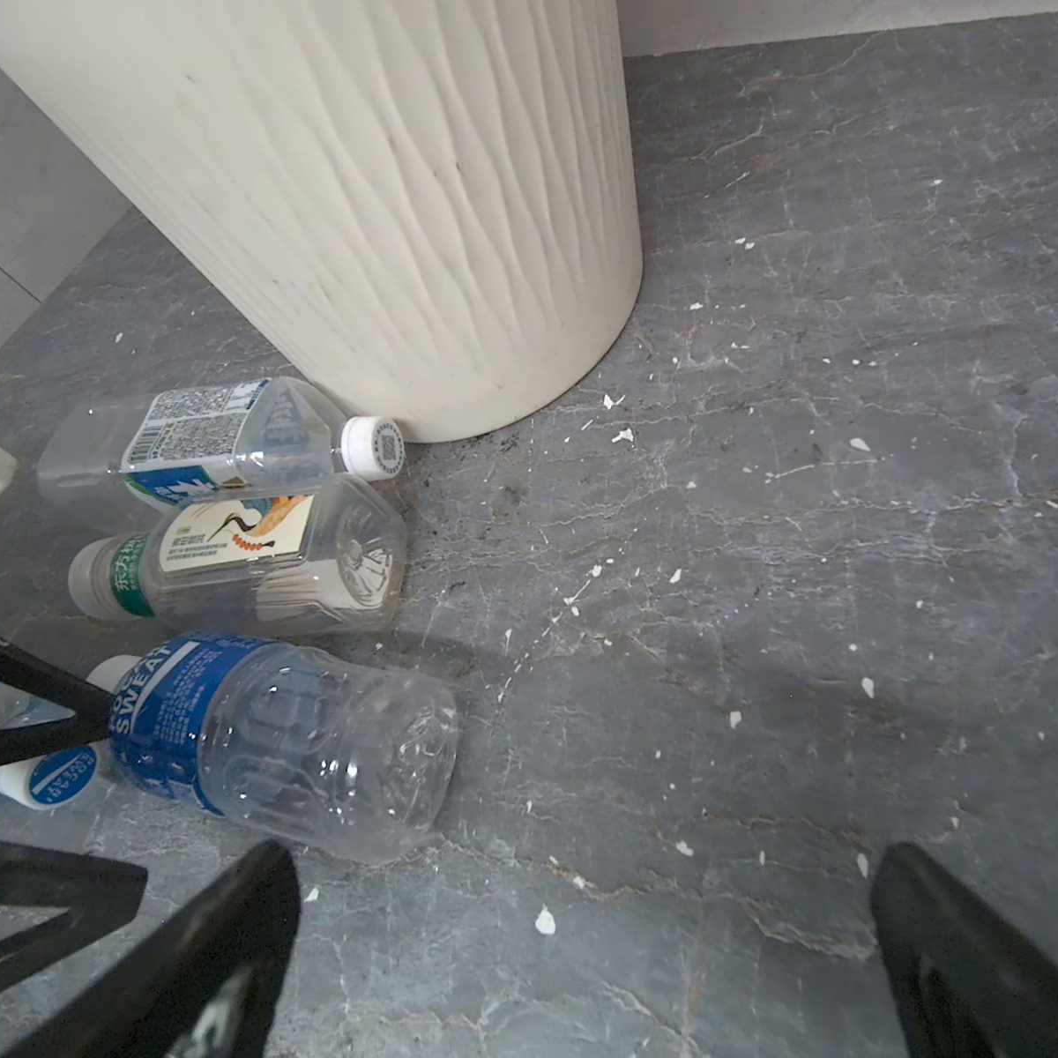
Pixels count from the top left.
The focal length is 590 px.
Ignore everything else; how wide is the white cap located at column 369, row 438 (cm)? Round it. Reply in plain English.
About 3 centimeters.

How far is it from the white-capped bottle located at column 275, row 563 over to the white cap located at column 369, row 438 (cm)? Round it. Reply in plain English.
~7 centimeters

I want to know how far the white cap located at column 369, row 438 is from the camera. In cm, please. Round it. Reply in plain English.
29 centimeters from the camera.

Estimate the camera's range to the white-capped bottle located at column 275, row 563. In cm, please. Round it. Reply in plain English.
It's 25 centimeters away.

